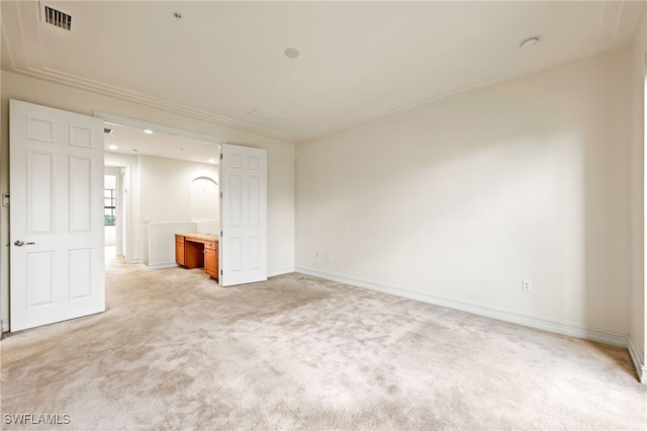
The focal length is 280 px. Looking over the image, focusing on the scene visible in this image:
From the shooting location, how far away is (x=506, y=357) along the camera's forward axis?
2373 millimetres

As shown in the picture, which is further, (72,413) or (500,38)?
(500,38)

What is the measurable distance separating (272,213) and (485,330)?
3966 mm

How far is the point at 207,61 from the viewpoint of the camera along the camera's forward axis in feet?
9.52

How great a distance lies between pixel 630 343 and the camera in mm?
2422

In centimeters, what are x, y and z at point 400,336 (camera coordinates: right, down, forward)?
(77, 120, 279)

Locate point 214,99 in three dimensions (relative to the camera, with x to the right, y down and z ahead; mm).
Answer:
(-1499, -1597, 3863)

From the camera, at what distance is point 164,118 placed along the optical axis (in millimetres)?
4047

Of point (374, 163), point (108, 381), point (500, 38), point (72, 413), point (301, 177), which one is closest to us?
point (72, 413)

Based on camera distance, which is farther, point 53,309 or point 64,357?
point 53,309

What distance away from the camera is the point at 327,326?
3029 mm

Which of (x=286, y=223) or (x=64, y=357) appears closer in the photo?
(x=64, y=357)

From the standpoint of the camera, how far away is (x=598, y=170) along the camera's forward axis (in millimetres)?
2656

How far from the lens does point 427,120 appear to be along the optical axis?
388cm

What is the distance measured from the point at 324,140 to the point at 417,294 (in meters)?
3.21

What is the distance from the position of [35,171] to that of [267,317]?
2.97 metres

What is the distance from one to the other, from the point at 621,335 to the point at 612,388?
3.04 feet

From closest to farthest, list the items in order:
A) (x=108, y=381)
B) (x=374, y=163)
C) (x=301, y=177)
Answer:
(x=108, y=381) < (x=374, y=163) < (x=301, y=177)

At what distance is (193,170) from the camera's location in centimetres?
762

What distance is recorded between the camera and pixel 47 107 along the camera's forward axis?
10.1ft

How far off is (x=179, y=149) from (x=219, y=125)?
205 cm

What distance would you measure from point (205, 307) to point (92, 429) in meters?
2.11

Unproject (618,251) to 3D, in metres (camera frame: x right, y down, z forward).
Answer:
(2.70, 0.33, 2.57)
